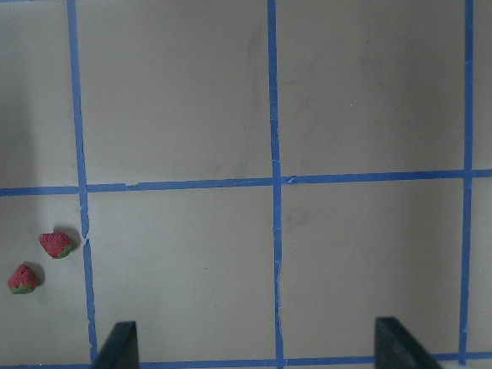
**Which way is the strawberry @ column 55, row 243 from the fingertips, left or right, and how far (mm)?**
About 218 millimetres left, I think.

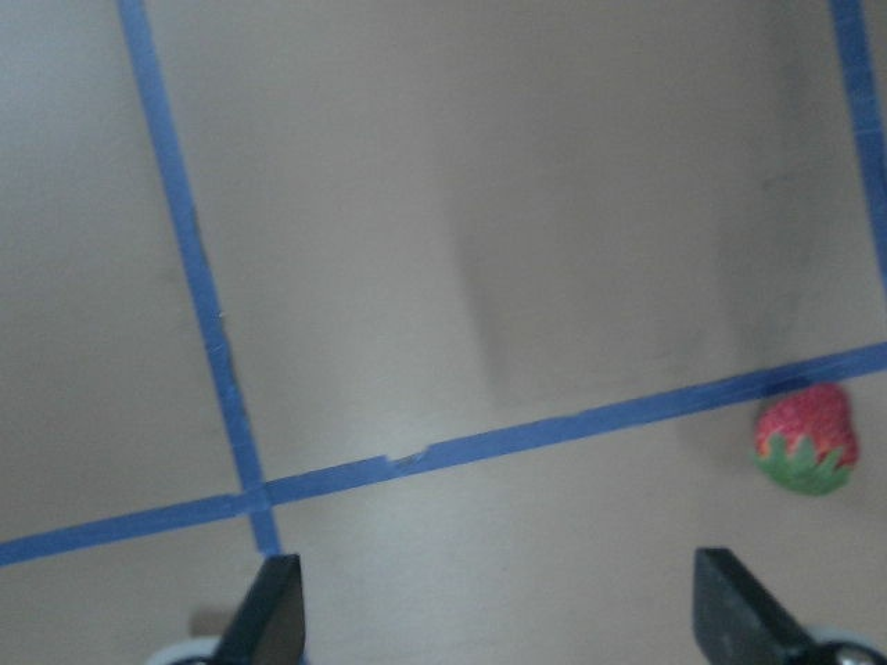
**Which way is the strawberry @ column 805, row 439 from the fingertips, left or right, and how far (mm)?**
About 103 millimetres right, I think.

